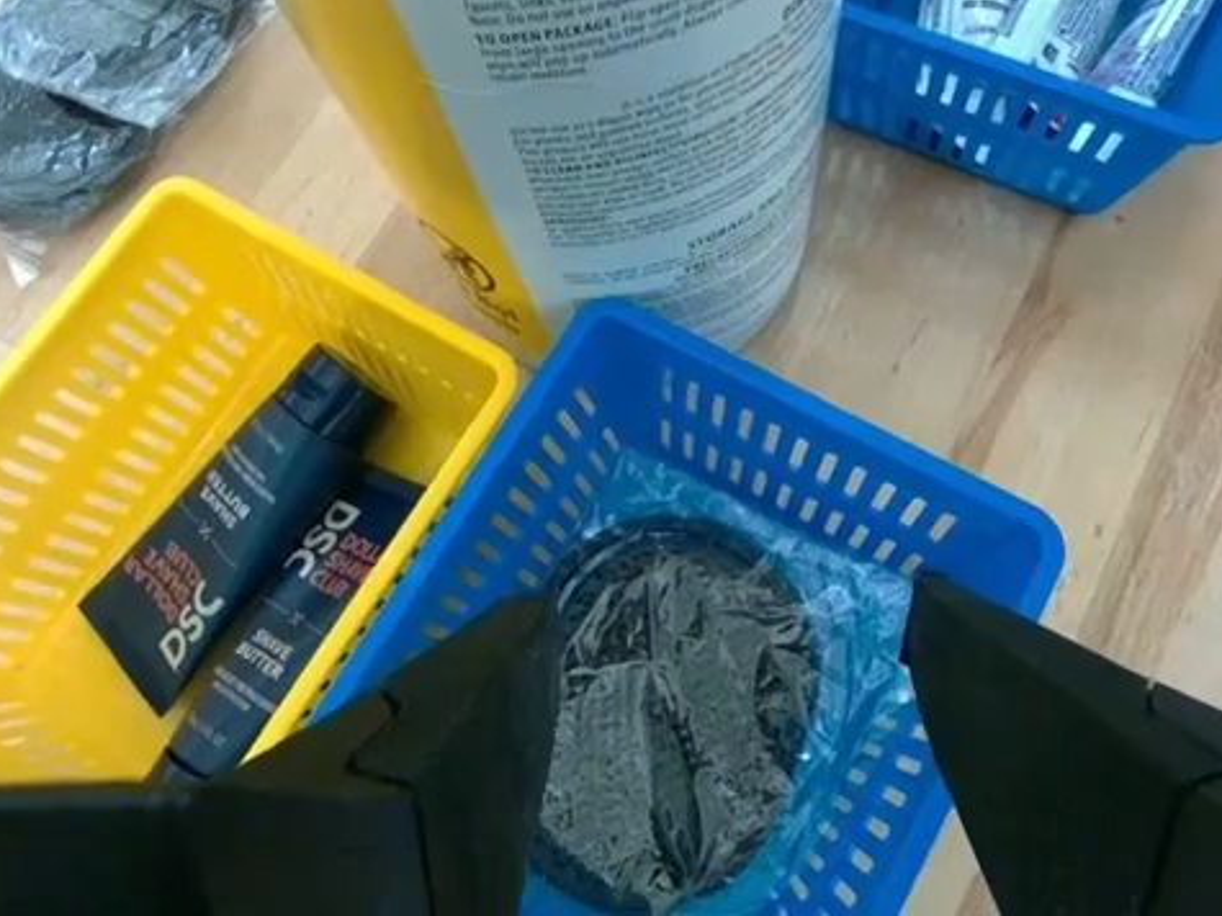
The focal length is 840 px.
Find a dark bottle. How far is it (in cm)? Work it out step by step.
Pixel: (201, 559)
Edge pixels: (121, 660), (366, 389)
Size in pixels = sqrt((366 - 121)**2 + (660 - 389)**2) = 365 px
Physical size ~ 10.0 cm
Distance = focal length * physical size / size in pixels = 840 * 10.0 / 365 = 23.0 cm
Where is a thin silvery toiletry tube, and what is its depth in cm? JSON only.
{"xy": [1146, 55], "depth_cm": 23.0}
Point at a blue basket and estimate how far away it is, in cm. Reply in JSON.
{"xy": [1032, 129], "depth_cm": 21.3}
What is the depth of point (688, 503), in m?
0.223
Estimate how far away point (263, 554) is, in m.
0.216
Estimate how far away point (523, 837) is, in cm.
8.6
